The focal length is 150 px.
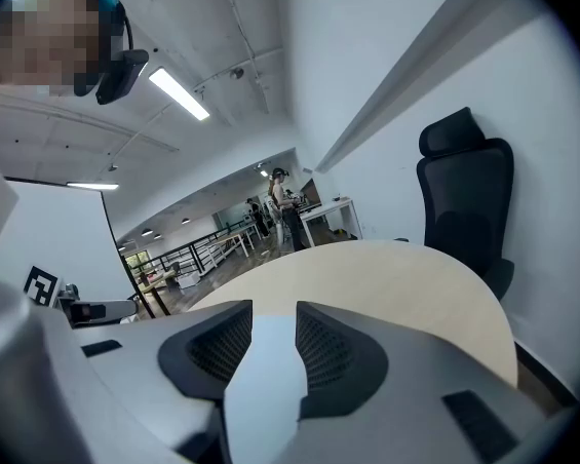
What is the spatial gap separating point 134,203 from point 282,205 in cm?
470.6

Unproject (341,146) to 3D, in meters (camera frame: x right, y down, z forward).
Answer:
(0.648, -1.050, 1.744)

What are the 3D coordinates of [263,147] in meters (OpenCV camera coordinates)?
(-0.562, -1.862, 3.115)

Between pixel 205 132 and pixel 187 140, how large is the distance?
1.681ft

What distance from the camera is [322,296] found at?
43.4cm

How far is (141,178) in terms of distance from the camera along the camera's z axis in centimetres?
324.8

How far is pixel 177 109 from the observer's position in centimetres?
194.3

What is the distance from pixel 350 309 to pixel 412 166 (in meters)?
1.055

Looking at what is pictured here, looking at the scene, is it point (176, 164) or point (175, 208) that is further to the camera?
point (175, 208)

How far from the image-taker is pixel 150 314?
0.879m

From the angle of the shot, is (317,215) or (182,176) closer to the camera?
(317,215)

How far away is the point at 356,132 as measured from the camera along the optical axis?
1.307 metres

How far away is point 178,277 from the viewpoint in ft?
11.117

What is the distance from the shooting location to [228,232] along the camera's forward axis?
15.397 ft

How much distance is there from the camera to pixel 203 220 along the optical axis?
439.9 cm

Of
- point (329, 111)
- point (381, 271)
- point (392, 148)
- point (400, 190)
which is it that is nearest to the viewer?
point (381, 271)

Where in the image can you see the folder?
[259, 400]

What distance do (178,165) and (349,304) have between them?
452.1cm
